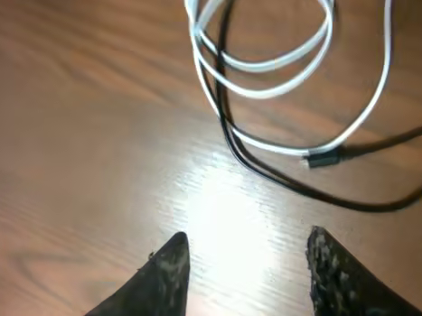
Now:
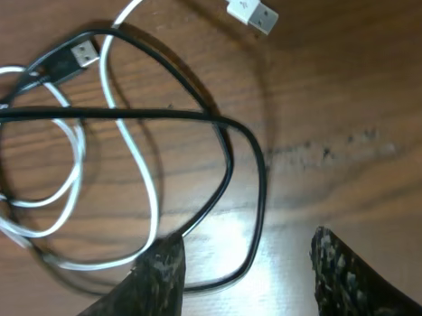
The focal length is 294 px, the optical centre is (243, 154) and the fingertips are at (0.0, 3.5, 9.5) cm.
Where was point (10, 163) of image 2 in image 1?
[238, 17]
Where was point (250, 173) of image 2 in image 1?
out of view
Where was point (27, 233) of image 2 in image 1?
[223, 82]
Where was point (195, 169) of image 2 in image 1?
[415, 97]
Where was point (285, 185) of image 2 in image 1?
out of view
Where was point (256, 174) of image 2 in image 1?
out of view
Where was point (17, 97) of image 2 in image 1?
out of view
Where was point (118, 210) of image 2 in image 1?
[316, 105]
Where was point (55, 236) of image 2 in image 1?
[239, 101]
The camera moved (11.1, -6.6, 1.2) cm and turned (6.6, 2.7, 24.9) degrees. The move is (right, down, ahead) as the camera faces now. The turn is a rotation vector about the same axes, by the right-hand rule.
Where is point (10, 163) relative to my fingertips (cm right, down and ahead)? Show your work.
Same point in image 1: (238, 17)
Lens distortion: small
With the camera's turn undone = (238, 17) rotated by (-6.6, -2.7, -24.9) degrees = (177, 72)
Shift in x = 177 - 10 = 167 px
Pixels from centre = 177 - 243 = -66 px
Depth = (focal length × move right - pixels from centre × move ahead) / shift = (294 × 11.1 - (-66) × 1.2) / 167 = (3263.4 - (-79.2)) / 167 = 3342.6 / 167 = 20.0 cm
Right of the camera ≈ -16.0 cm
Down from the camera ≈ 0.7 cm
From the fingertips = (right, down, depth) - fingertips = (-16.0, 0.7, 20.0) - (0.0, 3.5, 9.5) = (-16.0, -2.8, 10.5) cm
Between the fingers? no
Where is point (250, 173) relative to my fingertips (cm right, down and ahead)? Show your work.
Same point in image 1: out of view, so can't triangulate
Estimated depth ≈ 18.2 cm
Right of the camera = (x - centre x) × depth / focal length = (250 - 243) × 18.2 / 294 = 0.4 cm
Down from the camera = (y - centre y) × depth / focal length = (173 - 154) × 18.2 / 294 = 1.2 cm
From the fingertips = (right, down, depth) - fingertips = (0.4, 1.2, 18.2) - (0.0, 3.5, 9.5) = (0.4, -2.3, 8.7) cm
Between the fingers? no
